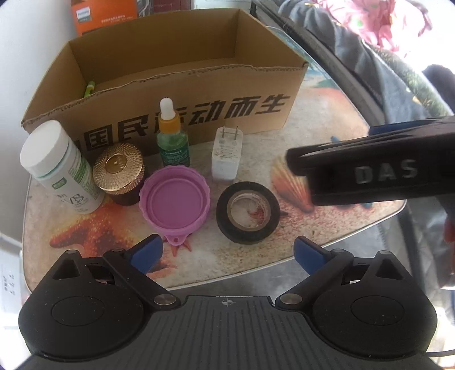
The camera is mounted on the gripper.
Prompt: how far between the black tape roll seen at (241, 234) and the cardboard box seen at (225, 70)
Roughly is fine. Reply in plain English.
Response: The distance separating the black tape roll seen at (241, 234) and the cardboard box seen at (225, 70) is roughly 151 millimetres.

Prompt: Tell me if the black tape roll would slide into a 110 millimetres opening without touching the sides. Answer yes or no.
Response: Yes

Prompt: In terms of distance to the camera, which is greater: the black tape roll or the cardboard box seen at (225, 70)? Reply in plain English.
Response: Measured from the camera, the farther of the black tape roll and the cardboard box seen at (225, 70) is the black tape roll.

